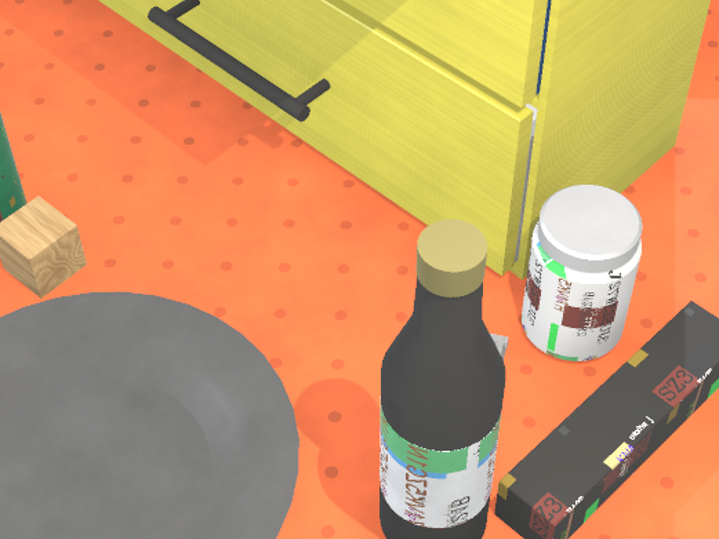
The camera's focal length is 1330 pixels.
<question>Which is closest to the camera between the plate at pixel [94, 454] and the bottle at pixel [440, 404]?</question>
<answer>bottle</answer>
<question>If you measured straight from the box at pixel [617, 428] to the plate at pixel [94, 454] with a ruler, what would you get? (Unit: m) Just the number.</question>
<answer>0.298</answer>
<question>dist pixel [311, 58] to the block at pixel [39, 247]? (Unit: m) Just the number.</question>
<answer>0.211</answer>
<question>What's the camera depth reading for the block at pixel [39, 247]? (Unit: m) Just the number.</question>
<answer>0.824</answer>
<question>Tell me the distance from the viewpoint to pixel [685, 288]. (Unit: m) Just the number.</question>
<answer>0.849</answer>
<question>For this image, determine the depth of the box at pixel [617, 428]. (Unit: m) Just the number.</question>
<answer>0.738</answer>
